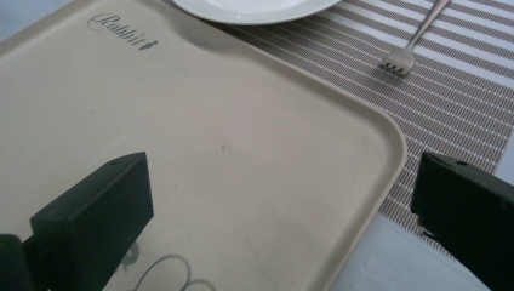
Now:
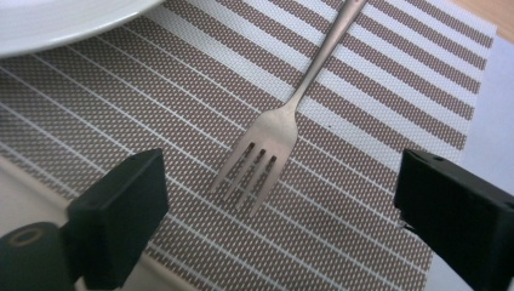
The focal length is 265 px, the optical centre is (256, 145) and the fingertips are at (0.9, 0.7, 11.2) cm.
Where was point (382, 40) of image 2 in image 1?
[467, 14]
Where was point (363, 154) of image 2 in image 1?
[459, 70]
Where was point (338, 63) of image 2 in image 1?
[437, 28]
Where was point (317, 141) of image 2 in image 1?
[426, 64]
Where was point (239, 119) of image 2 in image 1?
[378, 55]
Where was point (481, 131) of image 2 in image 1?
out of view
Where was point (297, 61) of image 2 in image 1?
[409, 29]
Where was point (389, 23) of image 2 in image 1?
[471, 5]
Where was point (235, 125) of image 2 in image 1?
[377, 58]
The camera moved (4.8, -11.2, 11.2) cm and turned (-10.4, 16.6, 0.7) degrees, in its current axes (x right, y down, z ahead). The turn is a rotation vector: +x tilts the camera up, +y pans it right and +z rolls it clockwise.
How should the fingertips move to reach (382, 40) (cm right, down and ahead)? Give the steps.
Same point in image 1: (467, 14)
Lens distortion: small
With the camera's turn undone = (467, 14) rotated by (10.4, -16.6, -0.7) degrees = (375, -25)
Disparity in y = -25 − 40 = -65 px
Pixels from centre = -25 − 145 = -170 px
Depth = (focal length × move down − pixels from centre × move ahead) / disparity = (265 × (-11.2) − (-170) × 11.2) / (-65) = (-2968 − (-1904)) / (-65) = -1064 / (-65) = 16.4 cm
Right of the camera = (x − centre x) × depth / focal length = (382 − 256) × 16.4 / 265 = 7.8 cm
Down from the camera = (y − centre y) × depth / focal length = (40 − 145) × 16.4 / 265 = -6.5 cm
From the fingertips = (right, down, depth) − fingertips = (7.8, -6.5, 16.4) − (0.9, 0.7, 11.2) = (6.9, -7.2, 5.2) cm
If I closed now, would that point be between the fingertips? no
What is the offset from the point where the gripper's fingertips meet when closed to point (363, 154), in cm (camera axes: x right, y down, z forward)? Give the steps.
Same point in image 1: (459, 70)
Lens distortion: small
With the camera's turn undone = (459, 70) rotated by (10.4, -16.6, -0.7) degrees = (364, 29)
Disparity in y = 29 − 154 = -125 px
Pixels from centre = 29 − 145 = -116 px
Depth = (focal length × move down − pixels from centre × move ahead) / disparity = (265 × (-11.2) − (-116) × 11.2) / (-125) = (-2968 − (-1299.2)) / (-125) = -1668.8 / (-125) = 13.4 cm
Right of the camera = (x − centre x) × depth / focal length = (363 − 256) × 13.4 / 265 = 5.4 cm
Down from the camera = (y − centre y) × depth / focal length = (154 − 145) × 13.4 / 265 = 0.5 cm
From the fingertips = (right, down, depth) − fingertips = (5.4, 0.5, 13.4) − (0.9, 0.7, 11.2) = (4.5, -0.2, 2.2) cm
If I closed now, would that point be between the fingertips? no
